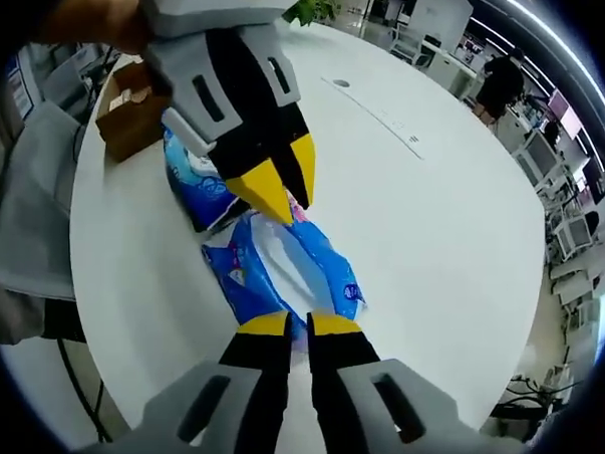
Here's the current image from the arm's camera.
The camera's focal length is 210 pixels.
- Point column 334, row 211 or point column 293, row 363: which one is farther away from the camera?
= point column 334, row 211
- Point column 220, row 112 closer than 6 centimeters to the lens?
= Nope
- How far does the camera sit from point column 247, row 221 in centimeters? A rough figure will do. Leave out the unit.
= 16
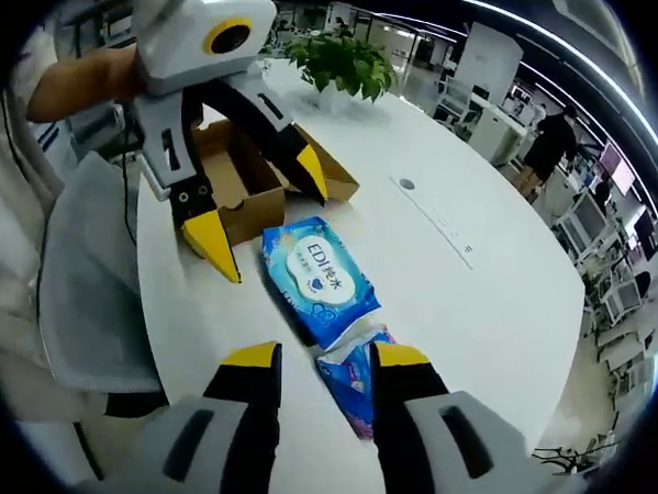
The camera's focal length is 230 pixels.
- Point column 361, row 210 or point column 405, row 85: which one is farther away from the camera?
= point column 405, row 85
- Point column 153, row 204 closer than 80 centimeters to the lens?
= Yep
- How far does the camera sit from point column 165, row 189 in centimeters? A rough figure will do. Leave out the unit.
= 10
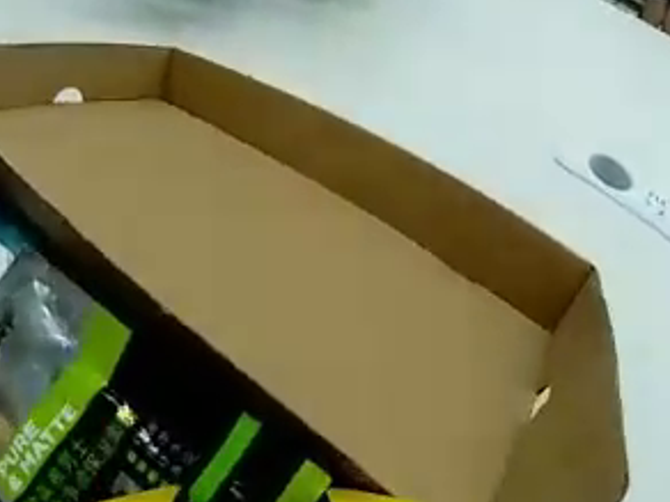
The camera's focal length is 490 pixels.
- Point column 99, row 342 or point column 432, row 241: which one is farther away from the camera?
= point column 432, row 241
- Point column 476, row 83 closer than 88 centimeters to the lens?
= Yep
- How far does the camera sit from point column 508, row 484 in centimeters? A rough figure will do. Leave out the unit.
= 11
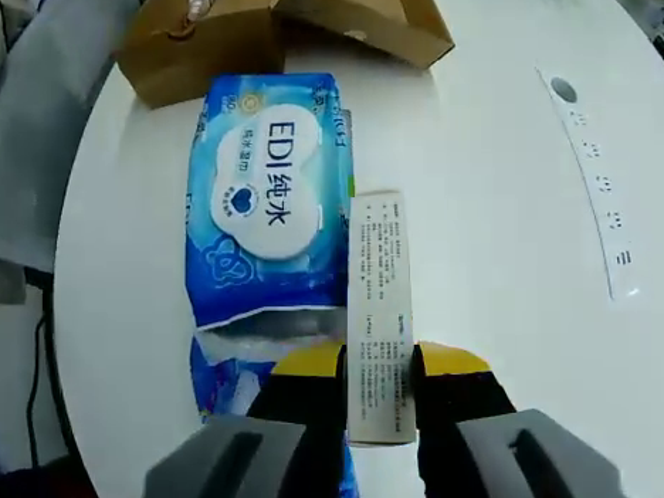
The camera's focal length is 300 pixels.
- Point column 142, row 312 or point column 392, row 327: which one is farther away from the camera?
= point column 142, row 312
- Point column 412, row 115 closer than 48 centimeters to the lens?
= Yep
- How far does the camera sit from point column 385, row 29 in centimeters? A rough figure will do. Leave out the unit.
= 18
